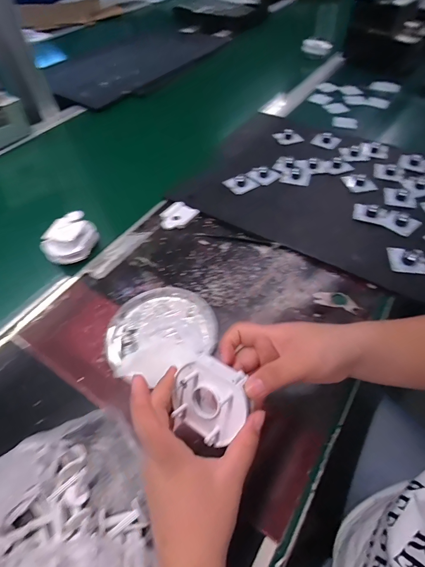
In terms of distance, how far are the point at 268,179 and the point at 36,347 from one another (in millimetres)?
448

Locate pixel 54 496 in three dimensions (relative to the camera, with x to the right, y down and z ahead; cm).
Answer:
(-14.0, 18.9, 29.3)

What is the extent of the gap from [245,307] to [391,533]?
0.830 feet

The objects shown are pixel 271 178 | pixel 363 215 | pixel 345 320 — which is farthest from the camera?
pixel 271 178

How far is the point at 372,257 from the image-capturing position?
0.45m

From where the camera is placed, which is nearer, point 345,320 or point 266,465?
point 266,465

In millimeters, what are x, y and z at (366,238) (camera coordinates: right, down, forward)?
(226, -66, 462)

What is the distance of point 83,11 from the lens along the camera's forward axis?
133.5cm

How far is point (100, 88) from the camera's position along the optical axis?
0.80m

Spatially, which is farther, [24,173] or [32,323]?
[24,173]

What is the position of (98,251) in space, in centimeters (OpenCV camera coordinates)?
(-17.8, -5.1, 50.4)

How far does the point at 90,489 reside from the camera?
311 millimetres

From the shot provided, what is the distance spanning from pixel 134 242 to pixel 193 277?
0.12 m

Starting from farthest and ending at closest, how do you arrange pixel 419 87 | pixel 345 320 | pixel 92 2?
pixel 92 2, pixel 419 87, pixel 345 320

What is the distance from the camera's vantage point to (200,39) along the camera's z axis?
3.502 ft

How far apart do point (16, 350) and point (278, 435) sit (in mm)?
320

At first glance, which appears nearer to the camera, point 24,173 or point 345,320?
point 345,320

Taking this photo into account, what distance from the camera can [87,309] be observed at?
1.415 ft

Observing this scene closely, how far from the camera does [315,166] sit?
590 millimetres

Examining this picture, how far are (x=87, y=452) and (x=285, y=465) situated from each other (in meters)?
0.20

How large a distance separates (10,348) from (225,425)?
28.9cm

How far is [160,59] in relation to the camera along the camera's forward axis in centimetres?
96.5

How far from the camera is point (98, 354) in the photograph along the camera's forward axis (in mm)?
391
